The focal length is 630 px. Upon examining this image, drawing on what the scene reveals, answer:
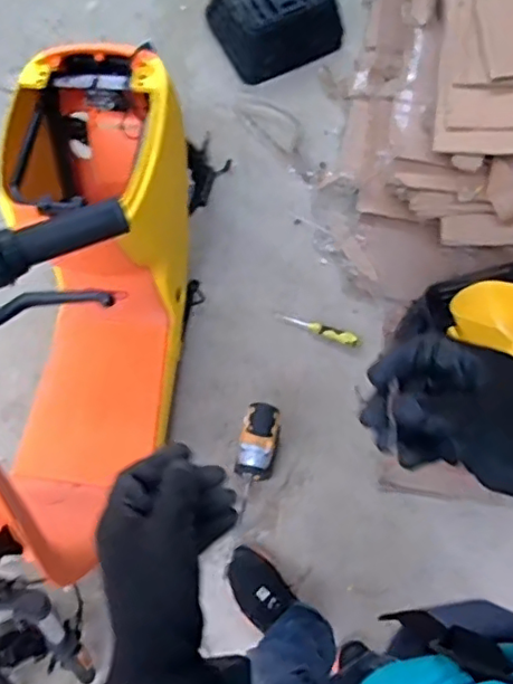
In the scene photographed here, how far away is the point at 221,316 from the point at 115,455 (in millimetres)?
388

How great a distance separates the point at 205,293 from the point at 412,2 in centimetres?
86.9

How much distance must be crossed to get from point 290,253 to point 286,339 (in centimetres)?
22.2

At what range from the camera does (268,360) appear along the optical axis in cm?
141.3

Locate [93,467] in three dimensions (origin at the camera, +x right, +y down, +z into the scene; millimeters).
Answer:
(-315, 243, 1223)

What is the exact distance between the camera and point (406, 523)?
1254 mm

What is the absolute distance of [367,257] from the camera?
58.86 inches

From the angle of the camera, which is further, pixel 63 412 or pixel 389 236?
pixel 389 236

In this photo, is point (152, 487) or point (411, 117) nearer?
point (152, 487)

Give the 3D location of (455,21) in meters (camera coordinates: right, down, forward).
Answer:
(0.407, -0.655, 1.282)

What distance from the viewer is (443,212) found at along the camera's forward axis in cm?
136.0

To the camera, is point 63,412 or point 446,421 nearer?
point 446,421

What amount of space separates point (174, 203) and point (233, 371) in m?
0.39

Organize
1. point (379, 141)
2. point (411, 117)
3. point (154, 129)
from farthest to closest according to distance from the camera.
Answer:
point (379, 141) → point (411, 117) → point (154, 129)

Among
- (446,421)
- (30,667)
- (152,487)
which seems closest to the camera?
(446,421)

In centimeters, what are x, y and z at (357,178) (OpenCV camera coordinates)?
(24.6, -40.0, 153.6)

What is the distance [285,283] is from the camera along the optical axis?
1.49 meters

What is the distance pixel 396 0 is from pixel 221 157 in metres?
0.66

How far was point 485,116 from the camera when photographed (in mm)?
1236

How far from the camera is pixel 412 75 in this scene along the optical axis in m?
1.41

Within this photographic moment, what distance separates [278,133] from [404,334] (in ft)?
2.05

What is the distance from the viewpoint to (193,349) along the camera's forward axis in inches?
54.31

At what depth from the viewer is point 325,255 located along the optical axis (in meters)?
1.46
